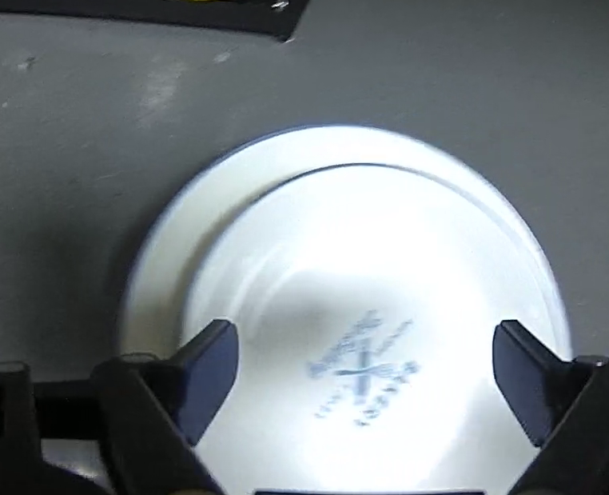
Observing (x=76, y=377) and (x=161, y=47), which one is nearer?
(x=76, y=377)

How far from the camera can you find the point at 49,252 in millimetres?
246

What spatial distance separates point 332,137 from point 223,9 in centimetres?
8.8

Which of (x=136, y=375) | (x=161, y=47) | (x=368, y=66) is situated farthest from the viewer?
(x=368, y=66)

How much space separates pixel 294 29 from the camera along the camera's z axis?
312 mm

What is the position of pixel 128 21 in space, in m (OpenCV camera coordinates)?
(-0.093, -0.114, 0.282)

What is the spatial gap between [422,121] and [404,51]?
0.152ft

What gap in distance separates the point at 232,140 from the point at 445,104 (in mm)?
130

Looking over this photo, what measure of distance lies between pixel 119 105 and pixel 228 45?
6.7 centimetres

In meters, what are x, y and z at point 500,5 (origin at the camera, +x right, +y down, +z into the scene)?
(0.134, -0.166, 0.371)

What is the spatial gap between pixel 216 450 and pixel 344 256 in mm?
103

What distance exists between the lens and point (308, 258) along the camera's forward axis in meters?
0.264

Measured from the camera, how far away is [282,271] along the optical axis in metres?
0.259

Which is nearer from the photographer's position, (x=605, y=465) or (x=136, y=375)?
(x=605, y=465)

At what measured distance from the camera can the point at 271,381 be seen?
0.255 metres

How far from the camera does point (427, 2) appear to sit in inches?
13.73

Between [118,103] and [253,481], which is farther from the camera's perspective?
[118,103]

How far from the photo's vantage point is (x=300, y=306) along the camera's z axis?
0.263 meters

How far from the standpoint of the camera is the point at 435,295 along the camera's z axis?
0.281 metres

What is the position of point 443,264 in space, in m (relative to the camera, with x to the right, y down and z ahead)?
(0.066, 0.009, 0.280)

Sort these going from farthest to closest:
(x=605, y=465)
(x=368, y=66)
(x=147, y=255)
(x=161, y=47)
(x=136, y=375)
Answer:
1. (x=368, y=66)
2. (x=161, y=47)
3. (x=147, y=255)
4. (x=136, y=375)
5. (x=605, y=465)

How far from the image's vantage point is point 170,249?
0.232 metres

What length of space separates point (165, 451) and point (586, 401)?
0.061m
